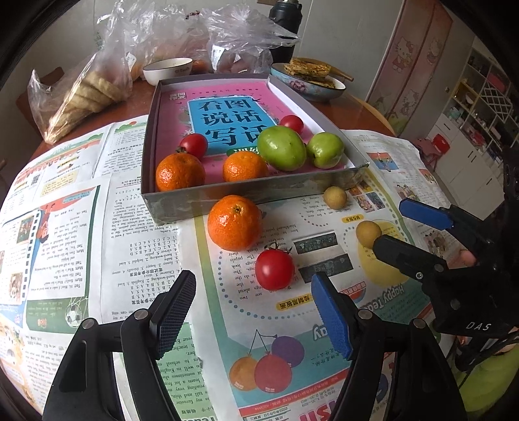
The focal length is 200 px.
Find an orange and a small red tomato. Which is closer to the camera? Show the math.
Orange: at (235, 218), depth ~ 13.3 cm
Small red tomato: at (292, 121), depth ~ 22.6 cm
Comparison: 13.3 < 22.6
Closer to the camera: orange
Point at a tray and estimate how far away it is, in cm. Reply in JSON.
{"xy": [188, 104], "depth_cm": 27.4}
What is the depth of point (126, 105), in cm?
29.0
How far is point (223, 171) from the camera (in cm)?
16.6
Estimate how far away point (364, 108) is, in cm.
44.6
